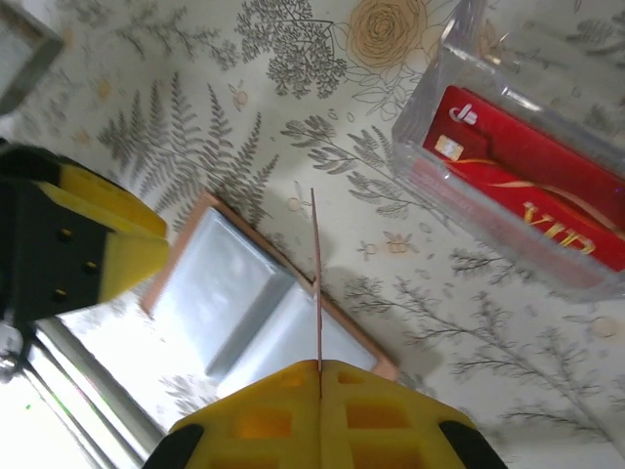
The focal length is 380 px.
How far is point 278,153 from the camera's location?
224 mm

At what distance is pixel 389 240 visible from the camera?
200 mm

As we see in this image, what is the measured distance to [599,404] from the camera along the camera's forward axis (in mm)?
167

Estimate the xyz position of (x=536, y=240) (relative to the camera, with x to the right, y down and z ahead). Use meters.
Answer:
(0.091, 0.003, 0.156)

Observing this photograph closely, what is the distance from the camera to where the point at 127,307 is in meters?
0.290

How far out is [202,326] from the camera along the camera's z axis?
0.797 ft

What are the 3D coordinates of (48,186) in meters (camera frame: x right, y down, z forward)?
(-0.116, -0.021, 0.164)

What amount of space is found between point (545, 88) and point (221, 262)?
190 millimetres

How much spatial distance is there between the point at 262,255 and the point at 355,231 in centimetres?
5.6

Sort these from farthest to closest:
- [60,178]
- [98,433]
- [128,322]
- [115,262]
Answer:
[98,433], [128,322], [60,178], [115,262]

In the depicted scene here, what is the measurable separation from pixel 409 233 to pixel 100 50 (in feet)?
0.861

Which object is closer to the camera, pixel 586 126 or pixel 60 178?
pixel 586 126

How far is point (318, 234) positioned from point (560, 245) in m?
0.116

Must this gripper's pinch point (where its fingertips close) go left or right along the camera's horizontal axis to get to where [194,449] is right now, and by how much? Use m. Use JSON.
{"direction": "left", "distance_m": 0.019}

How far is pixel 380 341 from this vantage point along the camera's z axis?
20.7cm

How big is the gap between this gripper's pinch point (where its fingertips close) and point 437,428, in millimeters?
38

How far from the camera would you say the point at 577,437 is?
0.171 m

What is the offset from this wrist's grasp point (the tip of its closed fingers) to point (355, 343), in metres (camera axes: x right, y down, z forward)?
(0.020, 0.023, 0.110)

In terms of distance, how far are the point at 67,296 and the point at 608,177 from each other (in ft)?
0.698

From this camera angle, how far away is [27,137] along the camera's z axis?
1.067ft

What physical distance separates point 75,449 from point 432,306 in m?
0.337

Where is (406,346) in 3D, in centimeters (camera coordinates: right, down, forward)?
(4.8, 5.9, 20.1)

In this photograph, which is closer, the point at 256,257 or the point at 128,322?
the point at 256,257

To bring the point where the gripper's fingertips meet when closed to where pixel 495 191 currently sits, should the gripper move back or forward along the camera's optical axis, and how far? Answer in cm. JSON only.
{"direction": "forward", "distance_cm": 5.9}

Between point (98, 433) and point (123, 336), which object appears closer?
point (123, 336)

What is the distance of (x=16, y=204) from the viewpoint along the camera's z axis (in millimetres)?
148

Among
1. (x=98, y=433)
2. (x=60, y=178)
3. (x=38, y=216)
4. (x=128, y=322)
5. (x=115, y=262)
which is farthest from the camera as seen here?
(x=98, y=433)
